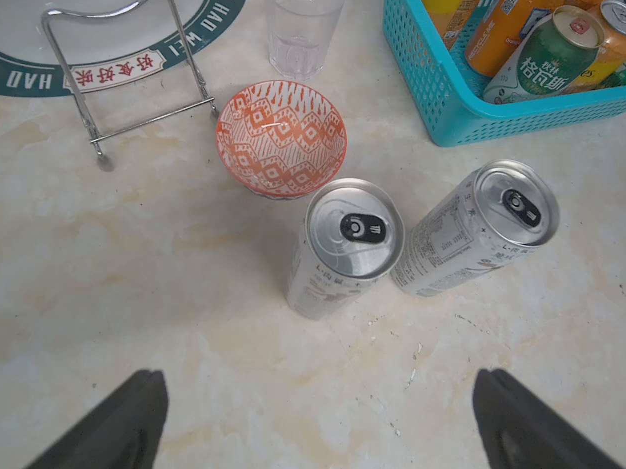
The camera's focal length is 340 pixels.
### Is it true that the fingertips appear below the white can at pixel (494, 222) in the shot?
yes

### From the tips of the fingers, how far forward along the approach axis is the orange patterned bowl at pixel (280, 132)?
27.0 cm

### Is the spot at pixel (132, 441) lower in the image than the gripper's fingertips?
yes

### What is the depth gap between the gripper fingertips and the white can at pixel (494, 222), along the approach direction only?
10.0 cm

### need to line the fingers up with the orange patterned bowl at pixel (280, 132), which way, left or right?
left

